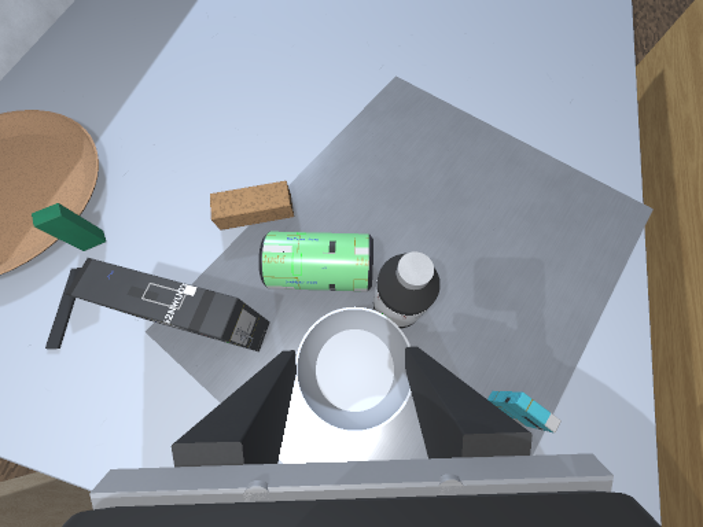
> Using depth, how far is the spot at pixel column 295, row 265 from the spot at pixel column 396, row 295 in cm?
11
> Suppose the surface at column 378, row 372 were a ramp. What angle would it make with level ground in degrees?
0
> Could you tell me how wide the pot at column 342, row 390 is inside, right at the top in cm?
11
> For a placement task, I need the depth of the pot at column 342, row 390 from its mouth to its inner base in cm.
5
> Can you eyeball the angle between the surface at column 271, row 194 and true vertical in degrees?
90
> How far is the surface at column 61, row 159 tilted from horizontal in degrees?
0
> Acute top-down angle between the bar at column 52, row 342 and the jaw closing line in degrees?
89
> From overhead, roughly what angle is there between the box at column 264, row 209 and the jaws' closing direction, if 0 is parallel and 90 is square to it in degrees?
10
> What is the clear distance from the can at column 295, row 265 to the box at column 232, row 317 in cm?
3
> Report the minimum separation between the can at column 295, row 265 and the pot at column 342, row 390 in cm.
3
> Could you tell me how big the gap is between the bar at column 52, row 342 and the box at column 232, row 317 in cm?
9
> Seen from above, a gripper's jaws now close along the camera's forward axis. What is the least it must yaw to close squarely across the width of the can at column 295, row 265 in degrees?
2
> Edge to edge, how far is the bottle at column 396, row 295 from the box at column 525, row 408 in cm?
11
